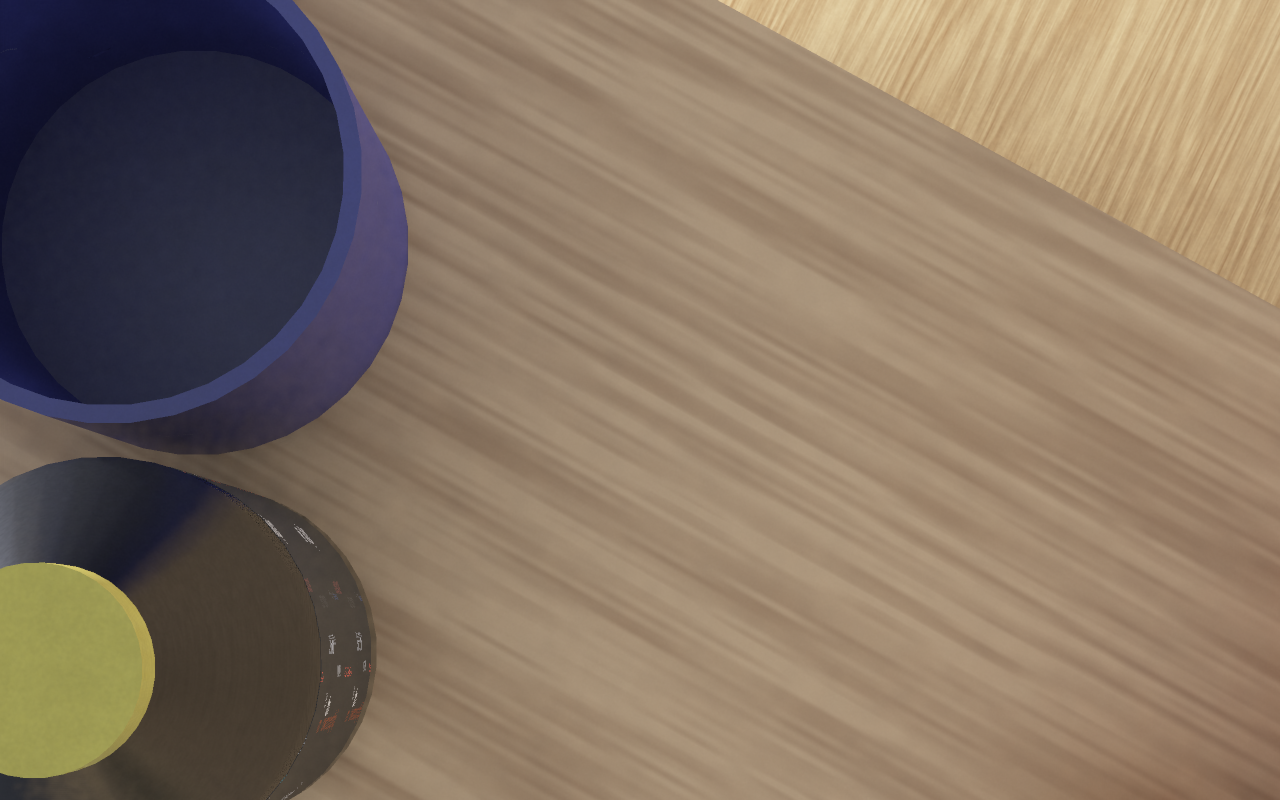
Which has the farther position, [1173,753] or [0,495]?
[1173,753]

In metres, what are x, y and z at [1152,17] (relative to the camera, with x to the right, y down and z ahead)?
(0.177, -0.132, 1.202)

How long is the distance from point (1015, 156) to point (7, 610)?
755mm

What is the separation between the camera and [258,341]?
2.241 ft

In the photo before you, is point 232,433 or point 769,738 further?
point 769,738

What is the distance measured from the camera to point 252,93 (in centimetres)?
68.6

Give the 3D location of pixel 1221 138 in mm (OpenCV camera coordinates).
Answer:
(200, -90, 1199)

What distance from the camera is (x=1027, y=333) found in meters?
0.687

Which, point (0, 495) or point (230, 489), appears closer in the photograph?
point (0, 495)

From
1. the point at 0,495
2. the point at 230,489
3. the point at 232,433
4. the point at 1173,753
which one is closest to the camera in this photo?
the point at 0,495

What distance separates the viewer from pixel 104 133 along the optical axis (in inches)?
26.99

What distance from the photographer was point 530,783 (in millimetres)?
682

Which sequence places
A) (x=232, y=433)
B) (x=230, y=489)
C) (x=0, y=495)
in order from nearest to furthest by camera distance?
(x=0, y=495)
(x=230, y=489)
(x=232, y=433)

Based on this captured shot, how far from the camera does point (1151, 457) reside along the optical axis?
0.686m

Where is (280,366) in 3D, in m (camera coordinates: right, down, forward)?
(-0.060, -0.006, 0.583)

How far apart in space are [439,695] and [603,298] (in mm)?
85

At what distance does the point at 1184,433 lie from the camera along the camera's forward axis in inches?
27.00

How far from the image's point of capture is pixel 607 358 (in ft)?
2.253

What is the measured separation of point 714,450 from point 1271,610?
0.374ft

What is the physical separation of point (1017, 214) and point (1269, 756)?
117 mm

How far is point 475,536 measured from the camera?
685 mm

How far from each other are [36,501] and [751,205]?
20.0cm

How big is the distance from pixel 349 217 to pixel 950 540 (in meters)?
0.166
